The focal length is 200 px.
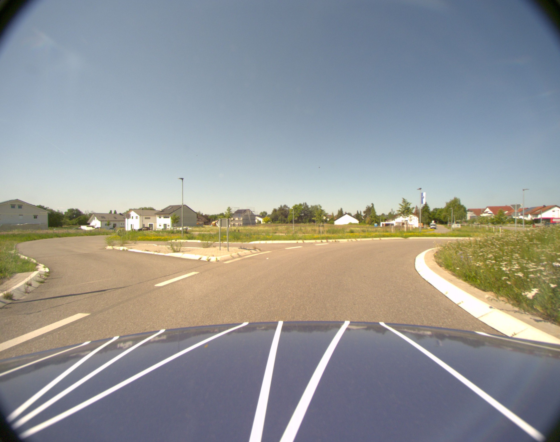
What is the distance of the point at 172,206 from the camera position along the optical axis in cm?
7138

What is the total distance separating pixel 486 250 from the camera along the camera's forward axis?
723 centimetres

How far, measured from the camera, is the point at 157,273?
693 centimetres

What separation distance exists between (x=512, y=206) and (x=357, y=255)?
23.6 m

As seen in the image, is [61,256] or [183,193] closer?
[61,256]

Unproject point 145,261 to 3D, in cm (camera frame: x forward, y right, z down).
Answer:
(916, -629, 179)

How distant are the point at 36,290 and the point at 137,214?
3196 inches

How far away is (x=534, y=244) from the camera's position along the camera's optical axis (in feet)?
19.6

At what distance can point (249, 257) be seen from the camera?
9778 mm

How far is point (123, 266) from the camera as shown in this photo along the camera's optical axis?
810 cm

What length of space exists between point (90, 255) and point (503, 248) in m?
19.3

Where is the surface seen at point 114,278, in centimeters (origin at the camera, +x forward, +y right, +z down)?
(628, -532, 177)

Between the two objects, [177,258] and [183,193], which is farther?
[183,193]

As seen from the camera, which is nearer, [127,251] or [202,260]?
[202,260]

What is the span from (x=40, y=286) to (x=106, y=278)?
4.41ft

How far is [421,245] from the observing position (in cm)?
1542

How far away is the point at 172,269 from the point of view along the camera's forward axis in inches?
298

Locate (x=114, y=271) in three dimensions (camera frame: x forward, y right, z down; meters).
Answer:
(7.23, -6.13, 1.79)

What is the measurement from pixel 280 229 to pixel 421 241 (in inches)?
1116

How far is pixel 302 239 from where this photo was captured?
55.9 feet

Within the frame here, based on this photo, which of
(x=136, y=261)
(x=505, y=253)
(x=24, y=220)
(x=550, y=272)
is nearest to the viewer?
(x=550, y=272)

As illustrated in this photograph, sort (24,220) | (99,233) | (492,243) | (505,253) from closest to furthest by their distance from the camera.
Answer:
1. (505,253)
2. (492,243)
3. (99,233)
4. (24,220)

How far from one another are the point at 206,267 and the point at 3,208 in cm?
8593
